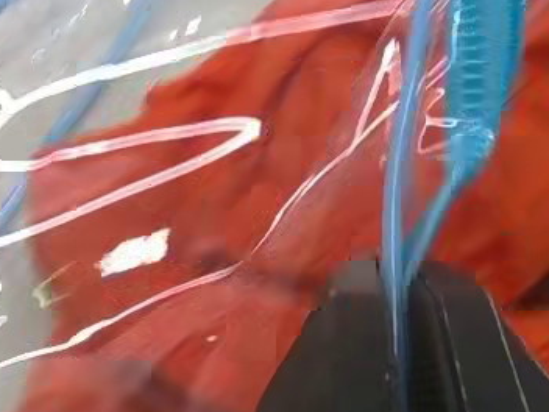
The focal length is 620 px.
the point at [133, 47] distance to camera: 258 mm
dist the point at [382, 311] to the point at [513, 301]: 69 mm
distant one of the point at [77, 255], the point at [513, 301]: the point at [77, 255]
the point at [77, 255] ↔ the point at [279, 395] distance: 119 mm
less depth (the point at [474, 85] vs the point at [382, 311]): the point at [382, 311]
